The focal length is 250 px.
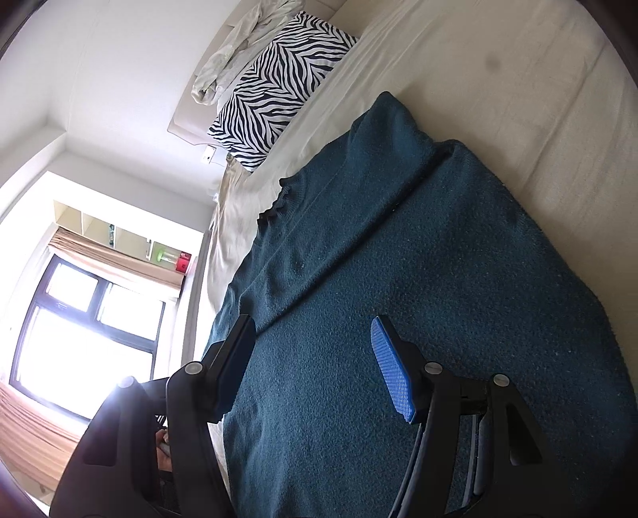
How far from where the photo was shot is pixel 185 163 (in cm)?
196.3

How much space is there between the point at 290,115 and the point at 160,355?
234.7 cm

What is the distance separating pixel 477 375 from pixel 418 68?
1.175 ft

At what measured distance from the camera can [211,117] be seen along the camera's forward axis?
154.5 centimetres

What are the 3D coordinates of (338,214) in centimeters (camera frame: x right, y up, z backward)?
(3.2, 4.9, -28.7)

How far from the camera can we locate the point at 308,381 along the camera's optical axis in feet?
0.762

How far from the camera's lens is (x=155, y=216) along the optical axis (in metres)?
1.869

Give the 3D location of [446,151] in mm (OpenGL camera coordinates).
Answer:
(113, 88, -172)

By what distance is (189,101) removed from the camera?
143.5cm

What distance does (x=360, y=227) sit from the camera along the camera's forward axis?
0.235 metres

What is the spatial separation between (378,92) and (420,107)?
0.123 metres

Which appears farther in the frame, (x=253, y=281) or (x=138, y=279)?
(x=138, y=279)

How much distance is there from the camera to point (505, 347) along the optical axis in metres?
0.100

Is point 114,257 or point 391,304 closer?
point 391,304

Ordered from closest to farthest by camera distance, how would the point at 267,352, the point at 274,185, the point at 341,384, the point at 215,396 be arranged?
the point at 215,396
the point at 341,384
the point at 267,352
the point at 274,185

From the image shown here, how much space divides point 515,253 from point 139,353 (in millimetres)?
2756

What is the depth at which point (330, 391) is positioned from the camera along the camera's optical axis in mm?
201

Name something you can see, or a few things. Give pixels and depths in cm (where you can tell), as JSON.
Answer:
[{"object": "sweater", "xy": [399, 279], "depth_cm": 18.4}, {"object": "bed", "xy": [499, 60]}]
